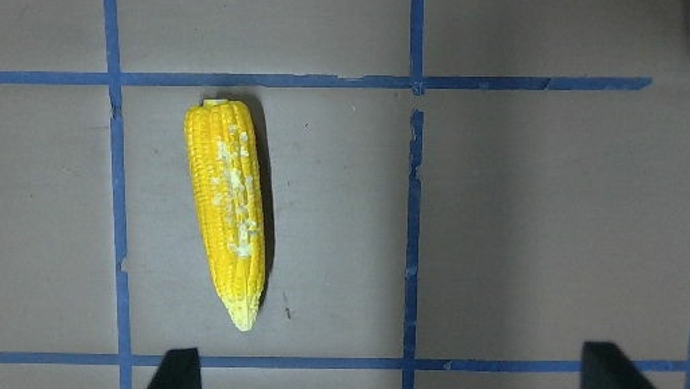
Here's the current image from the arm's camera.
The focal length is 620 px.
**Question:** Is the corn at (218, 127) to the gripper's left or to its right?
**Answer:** Going by the photo, left.

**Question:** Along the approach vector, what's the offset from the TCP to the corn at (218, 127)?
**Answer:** Approx. 12.2 inches.

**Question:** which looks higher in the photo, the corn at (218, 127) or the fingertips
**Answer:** The corn at (218, 127) is higher in the photo.

